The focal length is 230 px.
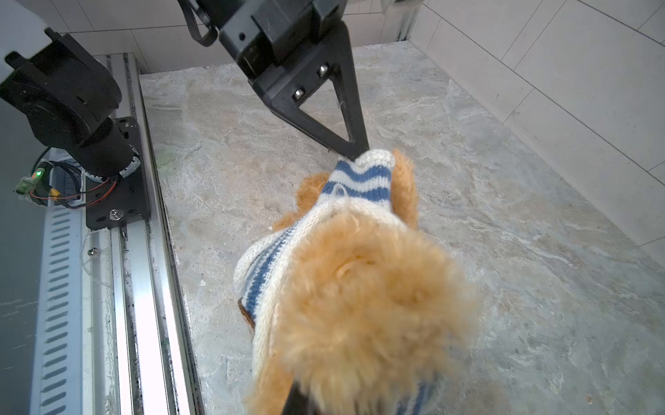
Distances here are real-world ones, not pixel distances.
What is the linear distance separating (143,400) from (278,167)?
0.323 m

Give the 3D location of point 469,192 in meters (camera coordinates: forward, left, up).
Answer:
(0.425, -0.271, 0.052)

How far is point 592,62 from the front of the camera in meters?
0.421

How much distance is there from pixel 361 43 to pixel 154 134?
61.9cm

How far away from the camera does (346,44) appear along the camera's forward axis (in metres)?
0.157

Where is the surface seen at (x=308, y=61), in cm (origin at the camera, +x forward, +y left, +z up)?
(15.8, 0.8, 10.3)

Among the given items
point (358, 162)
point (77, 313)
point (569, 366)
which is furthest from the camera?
point (569, 366)

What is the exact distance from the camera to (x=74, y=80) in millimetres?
239

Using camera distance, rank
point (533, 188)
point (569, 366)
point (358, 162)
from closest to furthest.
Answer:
point (358, 162)
point (569, 366)
point (533, 188)

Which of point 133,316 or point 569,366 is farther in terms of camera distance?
point 569,366

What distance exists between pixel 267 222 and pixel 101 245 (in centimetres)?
20.9

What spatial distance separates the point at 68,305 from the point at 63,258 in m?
0.062

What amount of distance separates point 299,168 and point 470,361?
353 mm

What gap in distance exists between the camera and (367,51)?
24.85 inches

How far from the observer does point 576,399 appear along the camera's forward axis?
0.282 meters

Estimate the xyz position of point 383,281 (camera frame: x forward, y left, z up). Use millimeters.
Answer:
(69, -19, -16)

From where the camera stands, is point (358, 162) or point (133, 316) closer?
point (358, 162)

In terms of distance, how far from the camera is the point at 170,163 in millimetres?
379

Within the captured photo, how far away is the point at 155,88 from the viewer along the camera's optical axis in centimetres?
46.2

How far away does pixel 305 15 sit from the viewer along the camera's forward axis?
14.1 cm

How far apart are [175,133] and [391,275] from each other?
0.470 m

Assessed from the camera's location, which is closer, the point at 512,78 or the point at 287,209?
the point at 287,209

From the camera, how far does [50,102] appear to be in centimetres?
22.7
